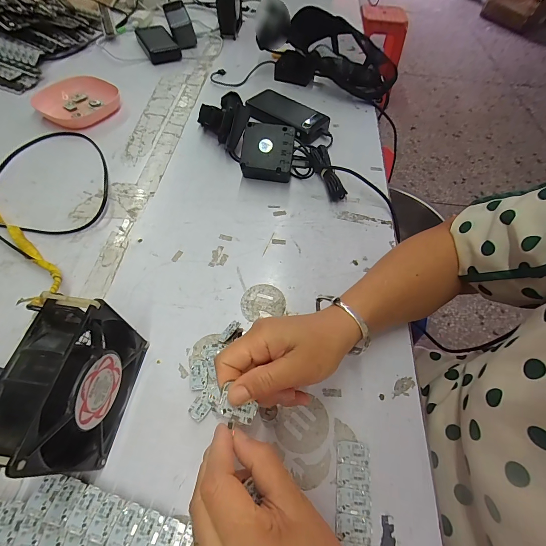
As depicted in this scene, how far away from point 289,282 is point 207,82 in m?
0.532

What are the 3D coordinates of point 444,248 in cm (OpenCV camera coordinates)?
(19.1, -2.7, 32.2)

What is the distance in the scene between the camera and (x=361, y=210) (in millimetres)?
447

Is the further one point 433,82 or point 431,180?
point 433,82

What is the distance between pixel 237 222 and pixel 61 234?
0.248 metres

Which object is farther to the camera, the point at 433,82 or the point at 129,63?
the point at 433,82

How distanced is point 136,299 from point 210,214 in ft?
0.533

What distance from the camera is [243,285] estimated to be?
37.4cm

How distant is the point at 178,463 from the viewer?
0.270m

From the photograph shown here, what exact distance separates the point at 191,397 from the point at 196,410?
0.015 m

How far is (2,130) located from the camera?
51.9 centimetres

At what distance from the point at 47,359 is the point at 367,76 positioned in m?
0.731

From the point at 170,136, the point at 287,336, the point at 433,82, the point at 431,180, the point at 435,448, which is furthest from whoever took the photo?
the point at 433,82

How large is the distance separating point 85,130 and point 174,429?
53.8cm

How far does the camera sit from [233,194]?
46.0cm

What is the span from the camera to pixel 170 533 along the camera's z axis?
233mm

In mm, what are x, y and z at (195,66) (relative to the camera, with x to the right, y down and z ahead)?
(-187, -500, 701)

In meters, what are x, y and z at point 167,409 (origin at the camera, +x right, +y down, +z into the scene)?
(-0.108, 0.139, 0.294)

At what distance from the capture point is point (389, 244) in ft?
1.360

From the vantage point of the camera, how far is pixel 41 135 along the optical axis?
51.9 cm

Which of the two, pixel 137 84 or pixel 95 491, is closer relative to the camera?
pixel 95 491

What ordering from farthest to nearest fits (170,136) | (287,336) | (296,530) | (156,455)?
(170,136), (156,455), (287,336), (296,530)

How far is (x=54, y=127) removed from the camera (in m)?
0.527
